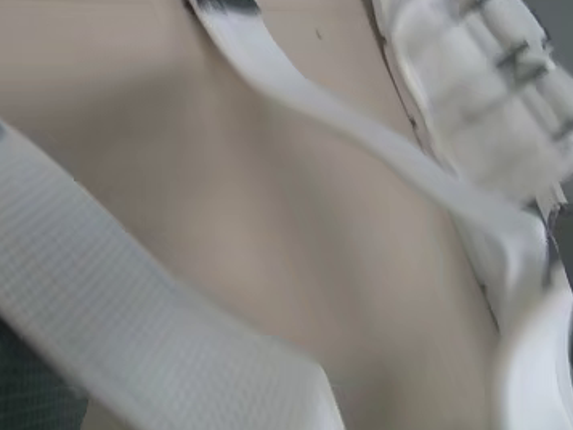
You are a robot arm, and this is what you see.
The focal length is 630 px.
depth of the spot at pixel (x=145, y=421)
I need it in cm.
I'd estimate 6.9 cm.
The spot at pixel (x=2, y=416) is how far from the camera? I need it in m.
It's roughly 0.063 m from the lens.
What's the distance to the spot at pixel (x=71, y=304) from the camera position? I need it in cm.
6.9 cm, roughly.
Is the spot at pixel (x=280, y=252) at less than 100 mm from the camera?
No
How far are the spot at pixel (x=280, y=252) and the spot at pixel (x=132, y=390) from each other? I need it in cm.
Estimated: 8.5 cm.
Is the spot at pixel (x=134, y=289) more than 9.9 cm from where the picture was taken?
No
